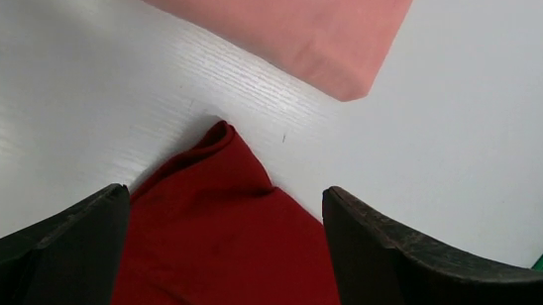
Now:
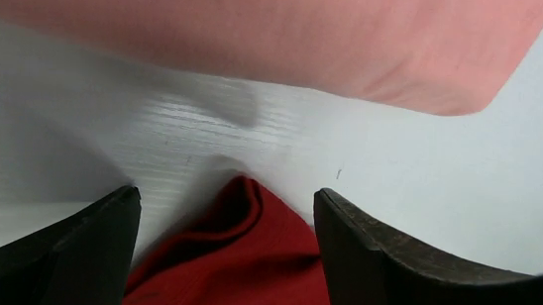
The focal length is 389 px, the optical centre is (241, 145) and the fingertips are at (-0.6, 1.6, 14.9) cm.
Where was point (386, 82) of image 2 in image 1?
[304, 57]
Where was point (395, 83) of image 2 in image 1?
[309, 59]
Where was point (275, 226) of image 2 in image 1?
[239, 161]
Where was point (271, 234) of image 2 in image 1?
[235, 167]
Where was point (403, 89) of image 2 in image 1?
[314, 66]
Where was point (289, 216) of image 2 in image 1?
[251, 156]
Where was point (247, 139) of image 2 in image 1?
[227, 95]
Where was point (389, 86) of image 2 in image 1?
[306, 61]
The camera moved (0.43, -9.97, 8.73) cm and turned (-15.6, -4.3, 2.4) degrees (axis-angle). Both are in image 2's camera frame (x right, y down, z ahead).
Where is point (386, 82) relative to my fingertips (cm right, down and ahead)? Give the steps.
Same point in image 1: (304, 57)
Lens distortion: small
Without the rotation = (304, 57) rotated by (15.6, 4.3, -2.4) degrees = (337, -71)
Parallax in y = -71 − 82 = -153 px
Pixels from centre = -71 − 145 = -216 px
Depth = (focal length × move down − pixels from centre × move ahead) ÷ parallax = (389 × (-9.97) − (-216) × 8.73) ÷ (-153) = (-3878.33 − (-1885.68)) ÷ (-153) = -1992.65 ÷ (-153) = 13.0 cm
Right of the camera = (x − centre x) × depth ÷ focal length = (386 − 241) × 13.0 ÷ 389 = 4.8 cm
Down from the camera = (y − centre y) × depth ÷ focal length = (82 − 145) × 13.0 ÷ 389 = -2.1 cm
From the fingertips = (right, down, depth) − fingertips = (4.8, -2.1, 13.0) − (-0.6, 1.6, 14.9) = (5.4, -3.7, -1.9) cm
If I closed now, would that point be between the fingertips? no
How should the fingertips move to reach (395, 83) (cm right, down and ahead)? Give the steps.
Same point in image 1: (309, 59)
Lens distortion: small
Without the rotation = (309, 59) rotated by (15.6, 4.3, -2.4) degrees = (342, -69)
Parallax in y = -69 − 83 = -152 px
Pixels from centre = -69 − 145 = -214 px
Depth = (focal length × move down − pixels from centre × move ahead) ÷ parallax = (389 × (-9.97) − (-214) × 8.73) ÷ (-152) = (-3878.33 − (-1868.22)) ÷ (-152) = -2010.11 ÷ (-152) = 13.2 cm
Right of the camera = (x − centre x) × depth ÷ focal length = (395 − 241) × 13.2 ÷ 389 = 5.2 cm
Down from the camera = (y − centre y) × depth ÷ focal length = (83 − 145) × 13.2 ÷ 389 = -2.1 cm
From the fingertips = (right, down, depth) − fingertips = (5.2, -2.1, 13.2) − (-0.6, 1.6, 14.9) = (5.8, -3.7, -1.7) cm
If I closed now, would that point be between the fingertips? no
